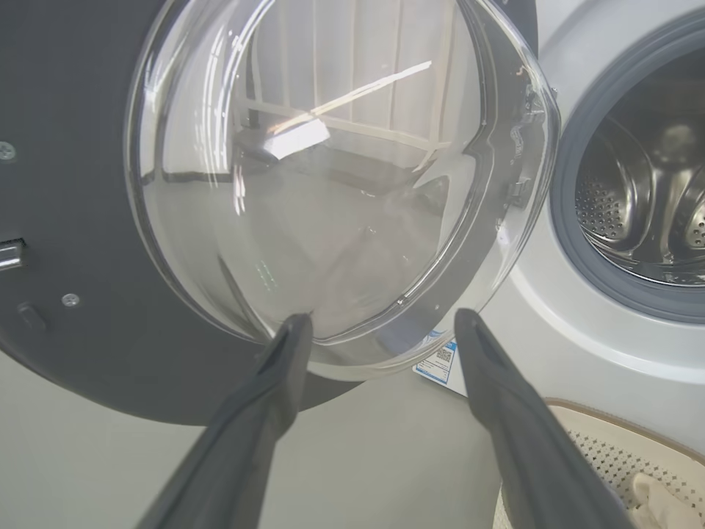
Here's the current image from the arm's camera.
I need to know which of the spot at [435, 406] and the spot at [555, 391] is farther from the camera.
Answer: spot at [435, 406]
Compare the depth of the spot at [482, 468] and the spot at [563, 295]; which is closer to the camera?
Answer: spot at [563, 295]
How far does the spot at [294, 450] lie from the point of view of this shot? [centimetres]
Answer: 57.5
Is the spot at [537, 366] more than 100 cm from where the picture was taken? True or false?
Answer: false
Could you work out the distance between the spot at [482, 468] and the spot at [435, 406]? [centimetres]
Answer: 12.7
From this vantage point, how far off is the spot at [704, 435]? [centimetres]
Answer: 42.2
